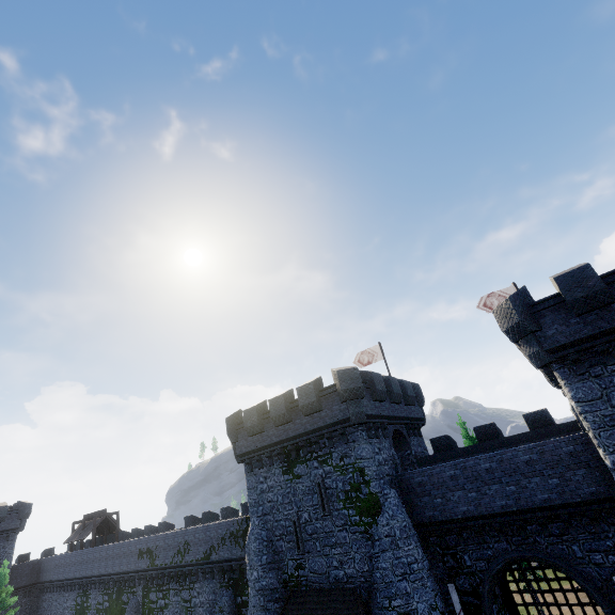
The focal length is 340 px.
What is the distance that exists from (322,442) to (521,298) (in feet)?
43.9

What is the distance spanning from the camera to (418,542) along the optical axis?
1758cm

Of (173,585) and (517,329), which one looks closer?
(517,329)

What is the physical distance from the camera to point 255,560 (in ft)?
68.6

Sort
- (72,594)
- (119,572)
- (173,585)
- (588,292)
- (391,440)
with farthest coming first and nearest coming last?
(72,594) → (119,572) → (173,585) → (391,440) → (588,292)

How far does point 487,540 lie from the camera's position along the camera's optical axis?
1748 cm

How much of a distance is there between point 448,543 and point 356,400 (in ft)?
28.6

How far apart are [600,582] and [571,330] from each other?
35.4ft

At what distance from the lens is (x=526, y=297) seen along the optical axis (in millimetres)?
16032

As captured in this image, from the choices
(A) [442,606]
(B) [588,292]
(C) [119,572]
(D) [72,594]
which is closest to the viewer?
(B) [588,292]

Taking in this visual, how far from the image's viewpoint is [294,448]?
72.0 ft

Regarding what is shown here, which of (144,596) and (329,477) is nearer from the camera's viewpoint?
(329,477)

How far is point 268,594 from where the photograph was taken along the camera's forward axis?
1991 centimetres

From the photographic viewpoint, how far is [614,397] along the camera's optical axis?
13.6 m

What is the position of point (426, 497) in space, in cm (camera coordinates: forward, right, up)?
(1922, 661, -1062)

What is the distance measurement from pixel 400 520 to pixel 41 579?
5291 cm

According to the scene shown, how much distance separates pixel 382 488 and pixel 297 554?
6.59 metres

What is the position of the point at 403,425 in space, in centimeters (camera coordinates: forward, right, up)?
(2467, 682, -853)

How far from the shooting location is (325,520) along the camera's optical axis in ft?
64.0

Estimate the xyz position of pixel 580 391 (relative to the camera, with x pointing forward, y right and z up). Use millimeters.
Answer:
(14318, 11198, -3491)

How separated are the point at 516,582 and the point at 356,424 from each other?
11673mm

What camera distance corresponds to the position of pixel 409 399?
2545cm

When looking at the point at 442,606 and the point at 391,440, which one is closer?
the point at 442,606
